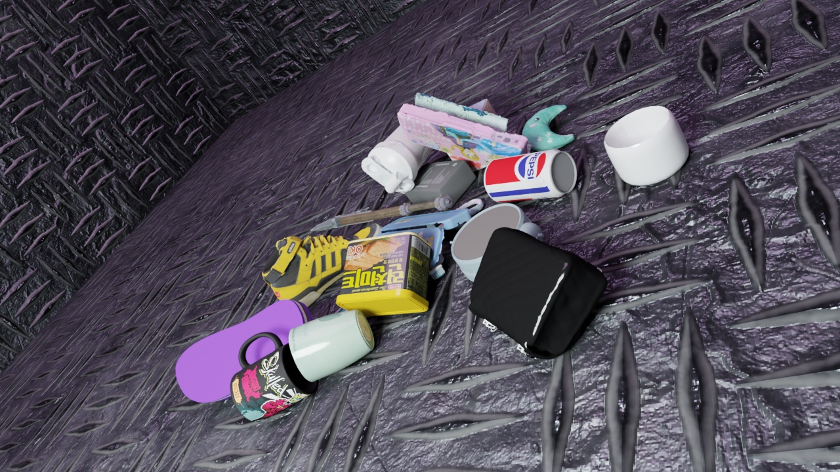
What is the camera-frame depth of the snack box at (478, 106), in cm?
111.5
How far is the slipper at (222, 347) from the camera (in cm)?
100.2
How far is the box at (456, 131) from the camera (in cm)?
102.7
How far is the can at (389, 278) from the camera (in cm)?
89.6
